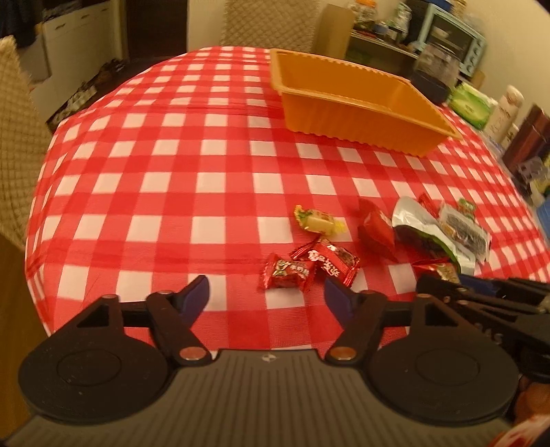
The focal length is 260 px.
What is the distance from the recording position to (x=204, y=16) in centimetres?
104.1

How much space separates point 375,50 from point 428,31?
0.41m

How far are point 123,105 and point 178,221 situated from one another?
0.795 ft

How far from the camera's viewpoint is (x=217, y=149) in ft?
0.90

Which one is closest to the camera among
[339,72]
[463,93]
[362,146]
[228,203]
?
[228,203]

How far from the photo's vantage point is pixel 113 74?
2.08 metres

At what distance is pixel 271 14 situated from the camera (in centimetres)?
90.4

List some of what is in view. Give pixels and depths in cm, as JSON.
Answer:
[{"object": "yellow candy", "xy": [318, 220], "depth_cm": 20.8}, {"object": "empty orange tray", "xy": [361, 113], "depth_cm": 26.9}, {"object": "small red candy", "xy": [287, 274], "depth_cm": 17.5}]

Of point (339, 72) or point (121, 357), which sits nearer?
point (121, 357)

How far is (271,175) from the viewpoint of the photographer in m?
0.26

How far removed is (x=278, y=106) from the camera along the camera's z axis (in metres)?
0.35

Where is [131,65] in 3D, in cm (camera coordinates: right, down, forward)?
(-162.2, -180.6, 233.0)

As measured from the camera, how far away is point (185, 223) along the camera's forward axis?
0.685ft

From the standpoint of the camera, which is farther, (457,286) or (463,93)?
(463,93)

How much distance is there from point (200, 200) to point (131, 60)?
3356 mm

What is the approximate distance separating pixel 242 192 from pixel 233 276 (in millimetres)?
86

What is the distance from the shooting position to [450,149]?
0.38 meters

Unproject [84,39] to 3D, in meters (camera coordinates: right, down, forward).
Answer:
(-1.733, -1.675, 1.478)
